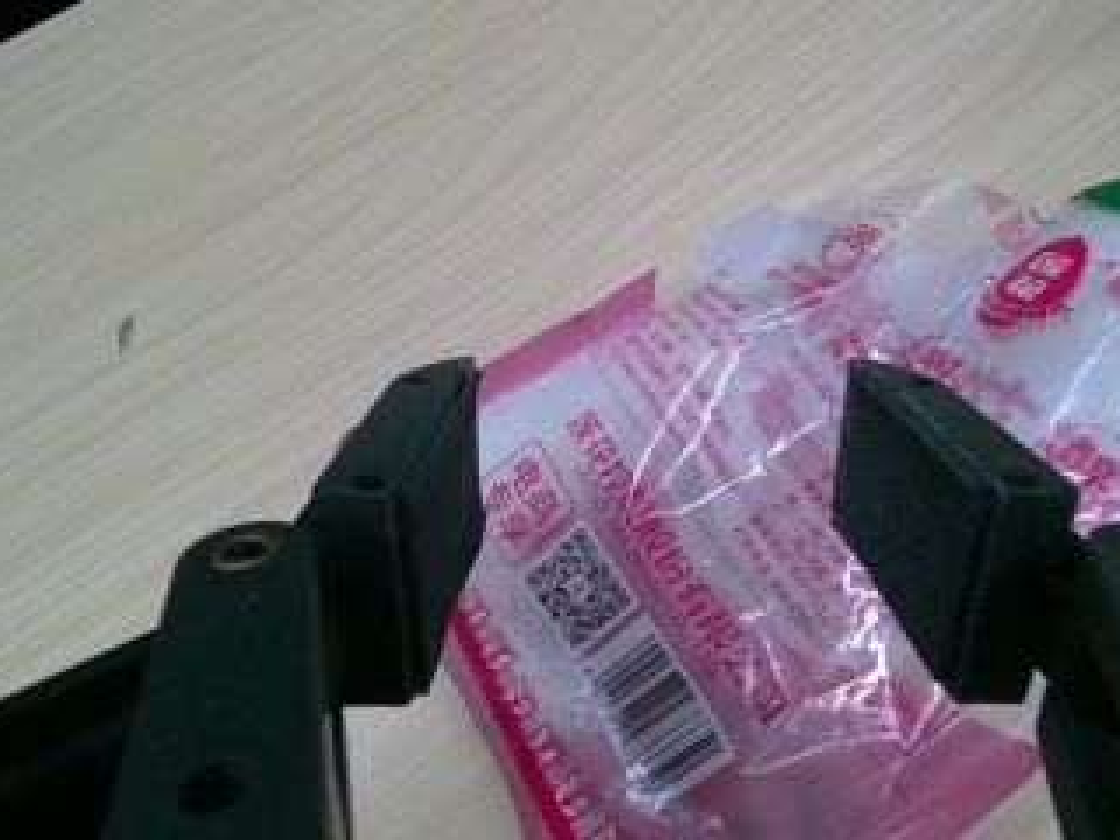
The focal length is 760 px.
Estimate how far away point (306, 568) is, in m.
0.070
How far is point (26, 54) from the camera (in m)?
0.356
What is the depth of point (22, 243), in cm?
29.5
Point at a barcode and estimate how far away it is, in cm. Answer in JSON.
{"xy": [670, 747], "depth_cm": 16.4}
